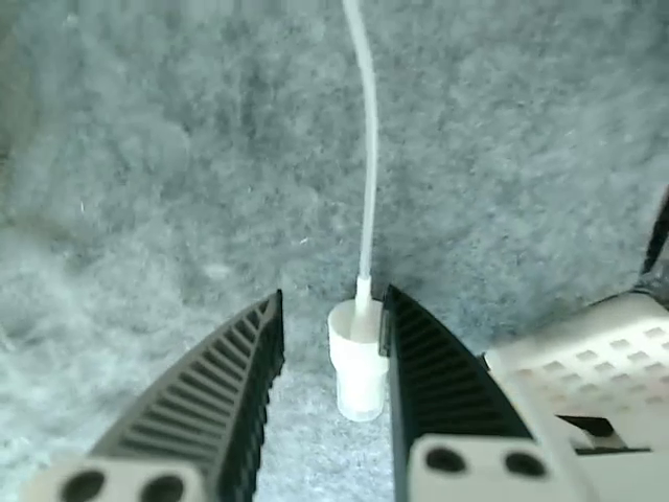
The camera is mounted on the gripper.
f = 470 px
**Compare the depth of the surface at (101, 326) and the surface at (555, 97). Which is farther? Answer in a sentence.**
That would be the surface at (101, 326).

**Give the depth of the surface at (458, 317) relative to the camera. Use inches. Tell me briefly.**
Close to 6.5 inches.

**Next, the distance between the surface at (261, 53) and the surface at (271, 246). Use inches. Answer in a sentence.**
It comes to 2.3 inches.

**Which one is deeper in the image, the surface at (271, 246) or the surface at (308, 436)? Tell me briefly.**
The surface at (308, 436), I'd say.

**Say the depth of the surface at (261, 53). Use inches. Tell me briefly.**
Approximately 5.1 inches.

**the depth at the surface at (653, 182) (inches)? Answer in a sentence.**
I'd say 5.8 inches.

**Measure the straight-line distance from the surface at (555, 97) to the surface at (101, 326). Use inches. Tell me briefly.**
~6.4 inches

